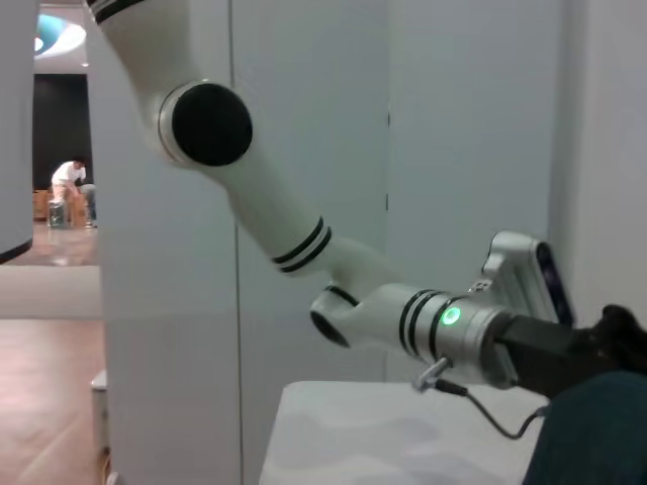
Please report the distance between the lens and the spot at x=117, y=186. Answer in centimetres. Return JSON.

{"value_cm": 140.5}

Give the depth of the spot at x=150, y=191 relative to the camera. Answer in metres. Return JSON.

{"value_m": 1.401}

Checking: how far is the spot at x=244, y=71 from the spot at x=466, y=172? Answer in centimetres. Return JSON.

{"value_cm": 55.4}

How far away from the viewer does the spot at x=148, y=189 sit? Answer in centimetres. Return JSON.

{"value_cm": 140.1}

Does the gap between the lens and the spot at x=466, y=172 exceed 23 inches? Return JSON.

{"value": true}

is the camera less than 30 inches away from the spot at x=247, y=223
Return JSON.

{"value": true}

